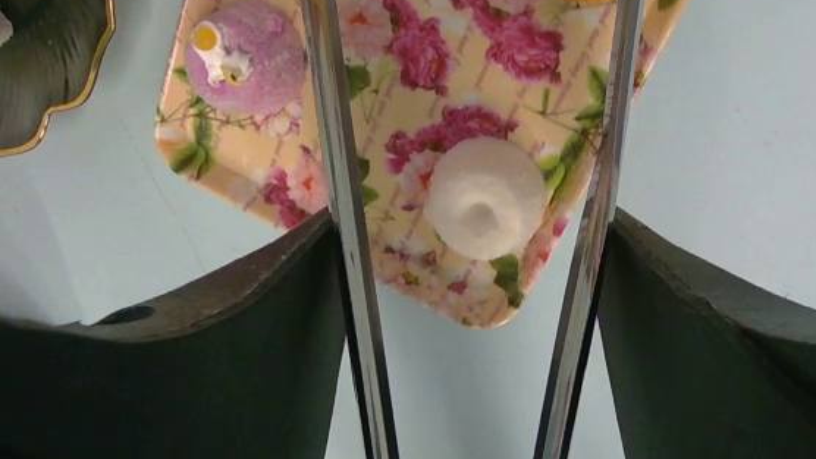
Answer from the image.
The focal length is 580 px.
1. What sign is the purple cake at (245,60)'s horizontal offset from centre if leftward counts as positive, positive or negative?
positive
2. If you read the photo like a line of Hebrew text, does the purple cake come after or before the middle?
after
